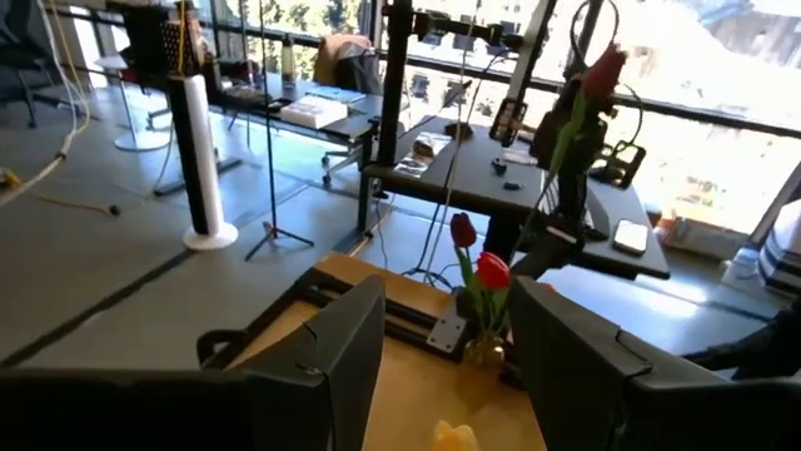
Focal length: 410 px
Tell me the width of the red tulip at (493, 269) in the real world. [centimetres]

3.4 centimetres wide.

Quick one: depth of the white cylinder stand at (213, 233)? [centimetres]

246.7 centimetres.

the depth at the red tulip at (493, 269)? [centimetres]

Its depth is about 44.8 centimetres.

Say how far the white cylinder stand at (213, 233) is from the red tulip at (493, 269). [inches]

About 93.8 inches.

